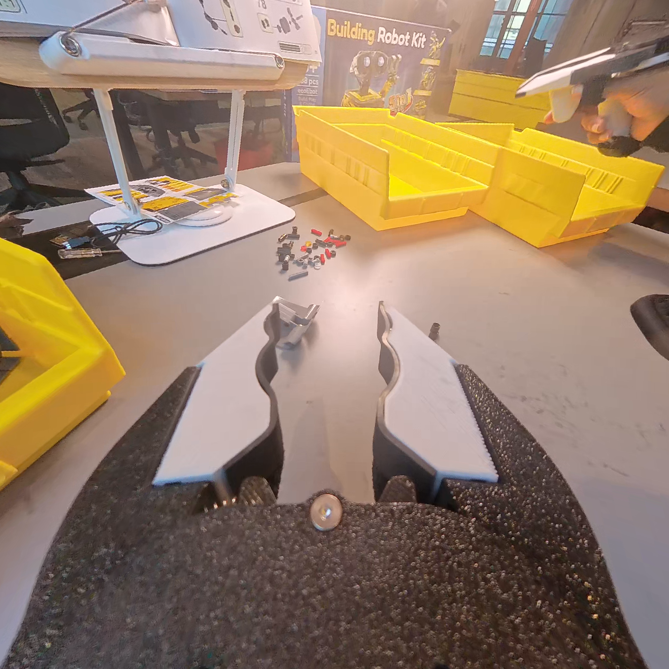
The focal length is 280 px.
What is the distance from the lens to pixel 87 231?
0.33 metres

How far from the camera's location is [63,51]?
0.19 meters

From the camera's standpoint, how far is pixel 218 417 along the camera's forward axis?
0.07m

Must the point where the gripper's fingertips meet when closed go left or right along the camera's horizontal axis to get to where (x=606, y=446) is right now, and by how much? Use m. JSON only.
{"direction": "right", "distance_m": 0.198}

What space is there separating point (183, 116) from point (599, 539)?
2201mm

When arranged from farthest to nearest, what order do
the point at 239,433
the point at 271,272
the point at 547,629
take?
the point at 271,272 → the point at 239,433 → the point at 547,629

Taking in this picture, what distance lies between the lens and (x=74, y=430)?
0.18m

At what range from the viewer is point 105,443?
17.3 cm

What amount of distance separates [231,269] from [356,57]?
50.0cm

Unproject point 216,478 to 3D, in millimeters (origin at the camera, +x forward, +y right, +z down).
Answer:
(62, -26, 31)

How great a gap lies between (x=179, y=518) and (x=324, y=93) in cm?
68.5

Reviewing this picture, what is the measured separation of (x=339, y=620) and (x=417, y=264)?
0.36 meters

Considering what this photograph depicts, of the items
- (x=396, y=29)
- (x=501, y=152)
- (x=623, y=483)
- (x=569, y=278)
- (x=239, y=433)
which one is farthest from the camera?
(x=396, y=29)

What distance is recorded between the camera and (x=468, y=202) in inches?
17.19

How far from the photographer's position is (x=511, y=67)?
8.799ft

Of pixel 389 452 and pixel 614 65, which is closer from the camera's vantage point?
pixel 389 452

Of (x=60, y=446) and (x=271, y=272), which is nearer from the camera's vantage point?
(x=60, y=446)

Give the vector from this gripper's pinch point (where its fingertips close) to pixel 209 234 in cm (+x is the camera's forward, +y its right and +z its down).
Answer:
(19.9, -15.6, -11.0)

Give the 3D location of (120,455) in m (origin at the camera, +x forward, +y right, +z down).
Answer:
(0.065, -0.050, 0.028)

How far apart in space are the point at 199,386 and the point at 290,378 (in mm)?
136

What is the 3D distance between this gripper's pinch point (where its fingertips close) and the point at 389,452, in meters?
0.09

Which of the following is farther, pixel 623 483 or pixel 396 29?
pixel 396 29

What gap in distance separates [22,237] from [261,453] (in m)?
0.43

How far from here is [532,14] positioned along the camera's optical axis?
3.52m

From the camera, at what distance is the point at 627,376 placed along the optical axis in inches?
10.06

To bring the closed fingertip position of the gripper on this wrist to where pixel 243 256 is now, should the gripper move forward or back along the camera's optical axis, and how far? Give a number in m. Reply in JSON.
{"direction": "forward", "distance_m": 0.178}

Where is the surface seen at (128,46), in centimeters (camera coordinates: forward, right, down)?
(21.4, -15.7, -21.9)
